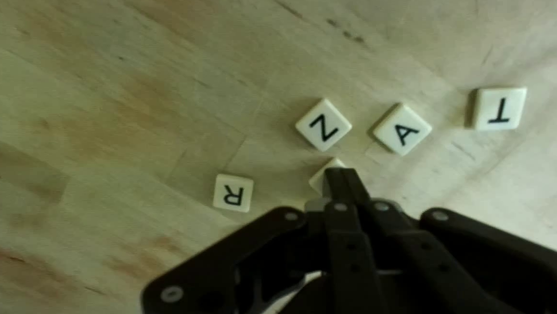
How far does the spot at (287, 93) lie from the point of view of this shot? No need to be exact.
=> around 16 centimetres
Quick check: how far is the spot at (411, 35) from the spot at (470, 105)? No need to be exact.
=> around 4 centimetres
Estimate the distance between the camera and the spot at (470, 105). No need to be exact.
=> around 16 centimetres
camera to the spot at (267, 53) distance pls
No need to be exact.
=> around 15 centimetres
